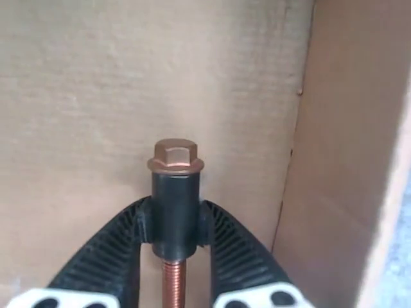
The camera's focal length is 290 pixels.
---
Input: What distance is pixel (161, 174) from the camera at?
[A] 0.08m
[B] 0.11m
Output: B
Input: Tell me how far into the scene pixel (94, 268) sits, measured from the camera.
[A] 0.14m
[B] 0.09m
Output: B
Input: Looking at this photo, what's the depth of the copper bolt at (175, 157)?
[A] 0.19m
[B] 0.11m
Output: B
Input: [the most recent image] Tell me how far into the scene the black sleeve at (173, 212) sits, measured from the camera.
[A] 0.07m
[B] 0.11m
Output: B
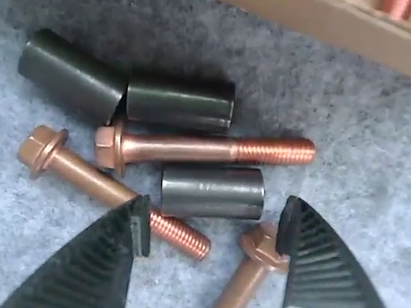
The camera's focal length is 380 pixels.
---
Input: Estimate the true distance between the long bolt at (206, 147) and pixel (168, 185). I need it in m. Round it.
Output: 0.02m.
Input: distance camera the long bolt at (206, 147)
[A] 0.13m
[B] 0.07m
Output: A
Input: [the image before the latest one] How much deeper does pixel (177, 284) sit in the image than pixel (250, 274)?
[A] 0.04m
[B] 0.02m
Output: A
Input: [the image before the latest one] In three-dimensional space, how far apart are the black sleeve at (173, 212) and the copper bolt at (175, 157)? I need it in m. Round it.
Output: 0.02m.
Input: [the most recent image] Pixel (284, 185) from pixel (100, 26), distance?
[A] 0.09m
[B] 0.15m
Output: A
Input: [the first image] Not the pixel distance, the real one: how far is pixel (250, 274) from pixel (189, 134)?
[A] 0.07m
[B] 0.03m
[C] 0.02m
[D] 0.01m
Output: A
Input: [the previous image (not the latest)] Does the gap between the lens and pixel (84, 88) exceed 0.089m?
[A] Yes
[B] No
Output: A
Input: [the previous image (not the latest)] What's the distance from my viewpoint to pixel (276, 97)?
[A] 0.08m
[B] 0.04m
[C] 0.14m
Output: C
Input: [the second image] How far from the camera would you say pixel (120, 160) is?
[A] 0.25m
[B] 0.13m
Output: B
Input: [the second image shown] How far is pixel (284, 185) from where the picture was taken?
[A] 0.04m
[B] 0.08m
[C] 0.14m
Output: C
